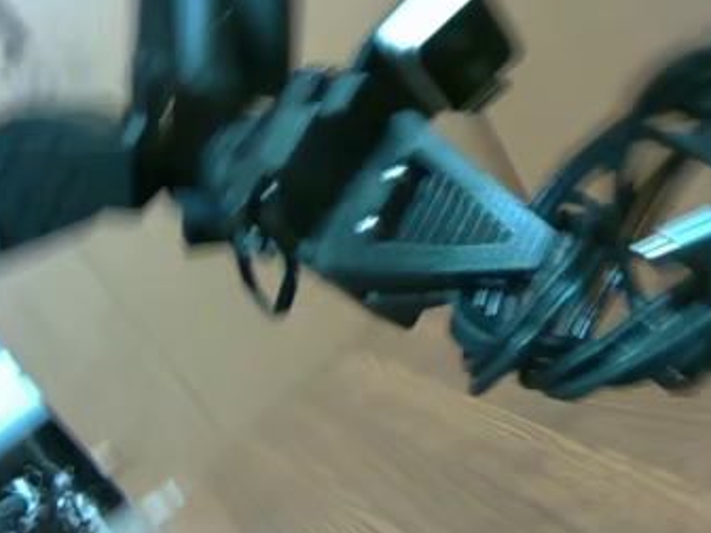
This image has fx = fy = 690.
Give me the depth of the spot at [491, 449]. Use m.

Approximately 0.654 m.

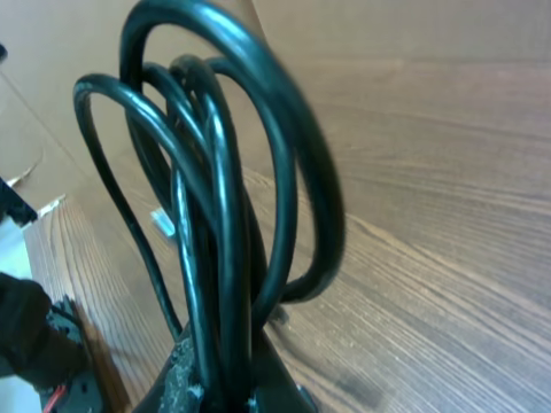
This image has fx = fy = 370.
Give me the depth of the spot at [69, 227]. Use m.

Approximately 0.752 m.

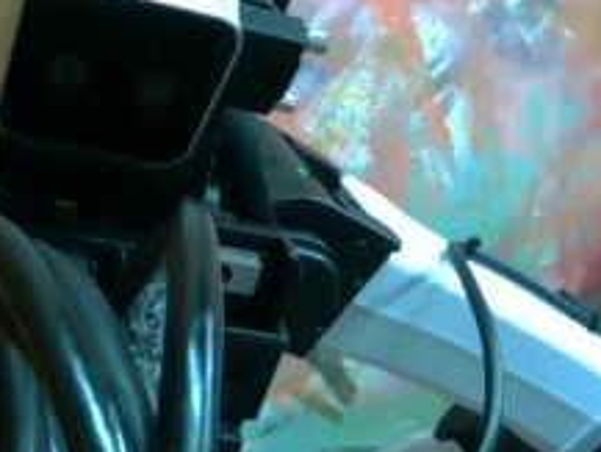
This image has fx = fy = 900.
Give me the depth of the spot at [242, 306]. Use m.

Approximately 0.233 m.

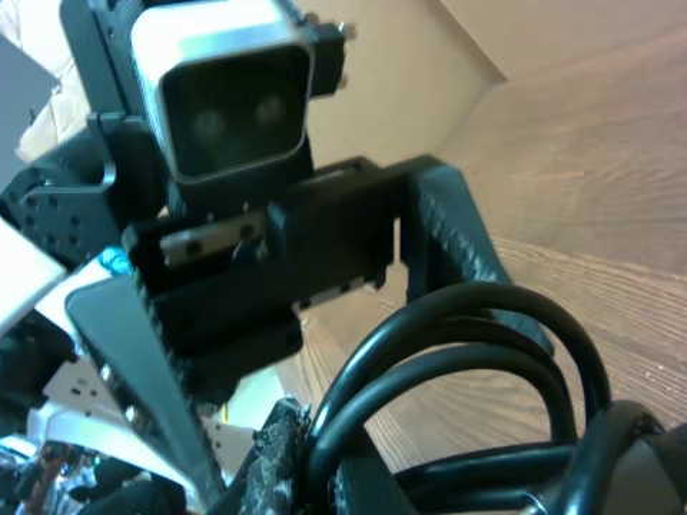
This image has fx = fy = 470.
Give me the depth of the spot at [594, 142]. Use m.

Approximately 0.631 m.

